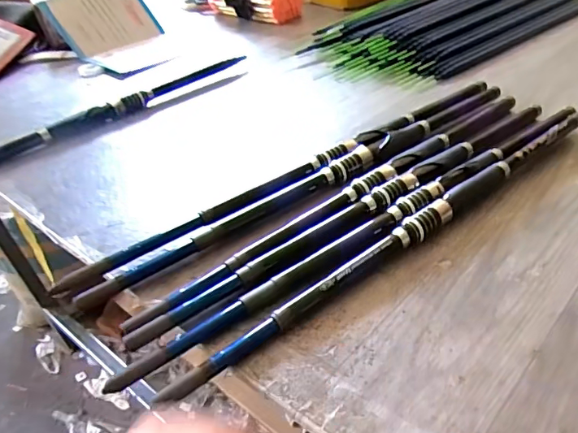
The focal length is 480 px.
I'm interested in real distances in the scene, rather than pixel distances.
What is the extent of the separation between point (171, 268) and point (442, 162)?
348 mm

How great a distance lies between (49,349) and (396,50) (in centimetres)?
123.7

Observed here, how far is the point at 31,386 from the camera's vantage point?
51.62 inches

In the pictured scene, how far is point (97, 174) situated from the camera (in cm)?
69.8

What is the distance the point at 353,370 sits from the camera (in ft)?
1.26

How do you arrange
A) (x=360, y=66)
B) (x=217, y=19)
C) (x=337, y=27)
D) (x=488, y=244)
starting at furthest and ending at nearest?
1. (x=217, y=19)
2. (x=337, y=27)
3. (x=360, y=66)
4. (x=488, y=244)

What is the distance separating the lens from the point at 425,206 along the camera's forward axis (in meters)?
0.52

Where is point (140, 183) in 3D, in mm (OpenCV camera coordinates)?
(-195, -40, 676)

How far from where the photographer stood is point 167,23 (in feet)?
4.00

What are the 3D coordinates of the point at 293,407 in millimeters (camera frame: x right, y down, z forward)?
(4, 151, 363)

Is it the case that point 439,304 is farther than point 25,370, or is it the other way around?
point 25,370

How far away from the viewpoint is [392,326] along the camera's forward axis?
16.48 inches

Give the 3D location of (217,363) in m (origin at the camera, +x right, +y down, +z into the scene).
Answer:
(-0.059, 0.124, 0.397)

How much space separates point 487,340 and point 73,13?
1067 mm

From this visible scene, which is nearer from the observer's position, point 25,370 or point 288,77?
point 288,77

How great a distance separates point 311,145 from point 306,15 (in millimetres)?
620

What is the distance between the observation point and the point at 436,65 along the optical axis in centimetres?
85.9

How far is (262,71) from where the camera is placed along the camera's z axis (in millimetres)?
960

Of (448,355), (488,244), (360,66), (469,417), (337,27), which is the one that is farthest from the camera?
(337,27)

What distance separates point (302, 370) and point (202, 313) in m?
0.12

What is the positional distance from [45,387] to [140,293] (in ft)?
3.43

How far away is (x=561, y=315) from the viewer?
405mm

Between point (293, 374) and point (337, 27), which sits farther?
point (337, 27)
